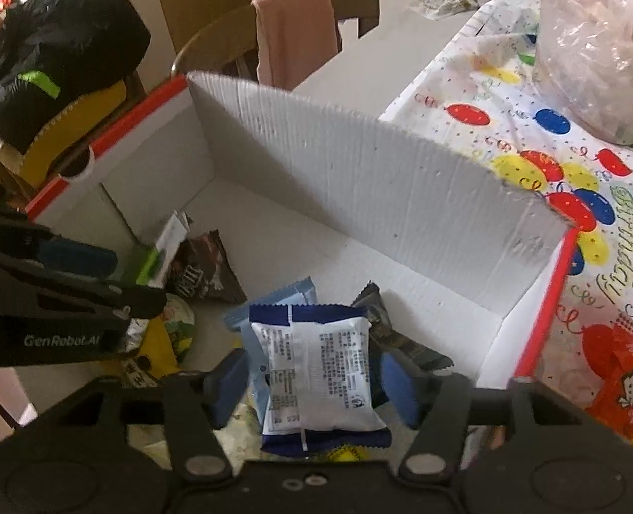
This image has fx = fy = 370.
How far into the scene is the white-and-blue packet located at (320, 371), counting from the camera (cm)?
Approximately 17.3 cm.
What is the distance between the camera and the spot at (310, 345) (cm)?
Looks like 17.8 cm.
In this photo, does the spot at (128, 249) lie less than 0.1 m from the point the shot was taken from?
no
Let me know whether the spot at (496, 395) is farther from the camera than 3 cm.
yes
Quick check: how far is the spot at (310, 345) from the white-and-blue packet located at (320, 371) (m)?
I get 0.014 m.
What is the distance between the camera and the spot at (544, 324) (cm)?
12.2 cm, roughly.
